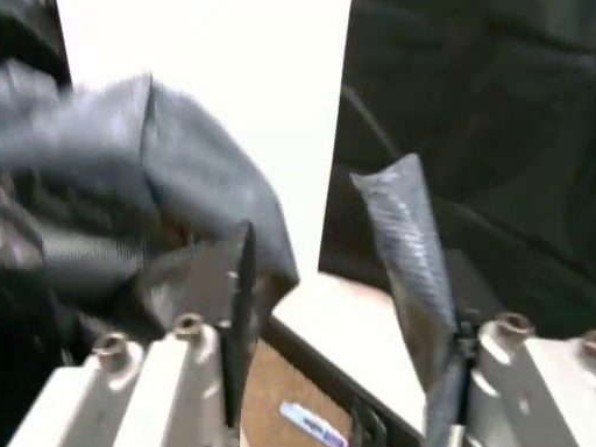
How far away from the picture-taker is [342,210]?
0.423 metres

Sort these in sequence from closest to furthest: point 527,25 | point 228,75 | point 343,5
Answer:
point 527,25
point 343,5
point 228,75

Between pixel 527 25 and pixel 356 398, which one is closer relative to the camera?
pixel 527 25

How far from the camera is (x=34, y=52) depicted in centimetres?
78.9

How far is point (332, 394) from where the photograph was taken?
1.936ft

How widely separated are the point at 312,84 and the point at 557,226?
26.0 cm

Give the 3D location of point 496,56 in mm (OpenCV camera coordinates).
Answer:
(154, -97, 300)

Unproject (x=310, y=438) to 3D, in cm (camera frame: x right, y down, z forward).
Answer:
(1.8, 24.2, 55.5)

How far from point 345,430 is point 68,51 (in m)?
0.736

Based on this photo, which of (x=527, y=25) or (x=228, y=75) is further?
(x=228, y=75)

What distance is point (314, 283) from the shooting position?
54.5 cm

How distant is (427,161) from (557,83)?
0.346 feet

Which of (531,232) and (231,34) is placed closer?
(531,232)

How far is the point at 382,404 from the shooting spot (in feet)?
1.792

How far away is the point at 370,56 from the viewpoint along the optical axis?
0.348 m

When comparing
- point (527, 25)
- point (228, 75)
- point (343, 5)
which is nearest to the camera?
point (527, 25)

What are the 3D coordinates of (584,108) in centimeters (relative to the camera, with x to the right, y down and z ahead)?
(20.6, -6.2, 27.9)

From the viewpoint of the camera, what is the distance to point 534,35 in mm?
283

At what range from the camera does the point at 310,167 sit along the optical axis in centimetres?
47.7

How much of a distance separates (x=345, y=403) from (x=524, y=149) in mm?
387

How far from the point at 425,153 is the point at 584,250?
0.450ft

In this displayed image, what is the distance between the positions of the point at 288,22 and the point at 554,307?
33.8 cm

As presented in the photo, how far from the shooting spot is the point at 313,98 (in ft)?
1.450
